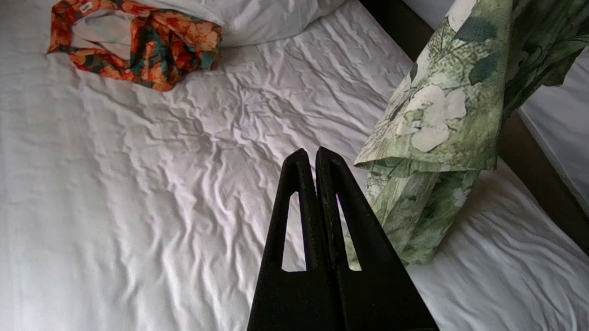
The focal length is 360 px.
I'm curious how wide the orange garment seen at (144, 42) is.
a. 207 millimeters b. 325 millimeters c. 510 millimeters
a. 207 millimeters
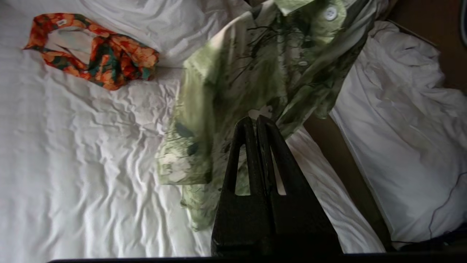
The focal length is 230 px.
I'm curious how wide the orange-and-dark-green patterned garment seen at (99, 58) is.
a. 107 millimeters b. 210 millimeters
b. 210 millimeters
